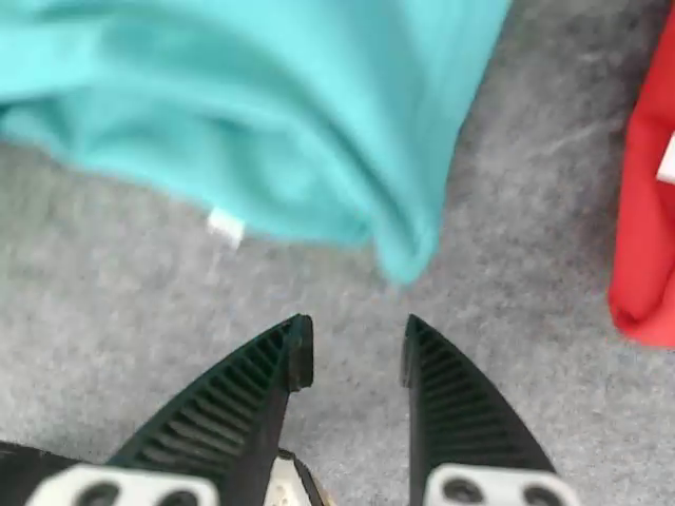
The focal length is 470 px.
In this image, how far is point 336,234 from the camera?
18.1 cm

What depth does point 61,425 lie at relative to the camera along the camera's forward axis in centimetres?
26.9

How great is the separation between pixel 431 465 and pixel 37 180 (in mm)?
193

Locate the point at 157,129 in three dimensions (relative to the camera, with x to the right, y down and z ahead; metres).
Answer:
(-0.069, -0.045, 0.174)

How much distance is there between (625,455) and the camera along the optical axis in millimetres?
263

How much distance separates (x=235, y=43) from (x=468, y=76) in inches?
3.16

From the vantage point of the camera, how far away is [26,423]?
269 millimetres

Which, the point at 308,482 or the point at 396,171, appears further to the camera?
the point at 308,482

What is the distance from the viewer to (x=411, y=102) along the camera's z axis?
0.548 ft

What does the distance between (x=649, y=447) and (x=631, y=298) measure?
0.135 m

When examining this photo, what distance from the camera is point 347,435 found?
0.263 meters

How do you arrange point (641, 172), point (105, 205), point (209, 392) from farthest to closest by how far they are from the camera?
point (105, 205) > point (641, 172) > point (209, 392)

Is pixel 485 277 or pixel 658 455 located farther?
pixel 658 455

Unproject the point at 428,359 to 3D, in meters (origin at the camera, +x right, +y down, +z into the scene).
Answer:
(0.019, 0.025, 0.113)

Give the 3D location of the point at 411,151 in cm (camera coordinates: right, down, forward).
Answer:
(2.3, -3.7, 17.0)

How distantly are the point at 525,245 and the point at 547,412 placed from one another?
10.3 cm

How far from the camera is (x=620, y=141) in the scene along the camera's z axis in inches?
7.08

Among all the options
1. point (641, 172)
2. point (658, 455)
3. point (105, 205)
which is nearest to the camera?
point (641, 172)

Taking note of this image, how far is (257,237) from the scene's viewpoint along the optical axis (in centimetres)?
20.5

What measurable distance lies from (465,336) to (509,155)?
0.292ft

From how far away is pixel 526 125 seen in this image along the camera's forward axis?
178mm

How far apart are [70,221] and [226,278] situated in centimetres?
6.9
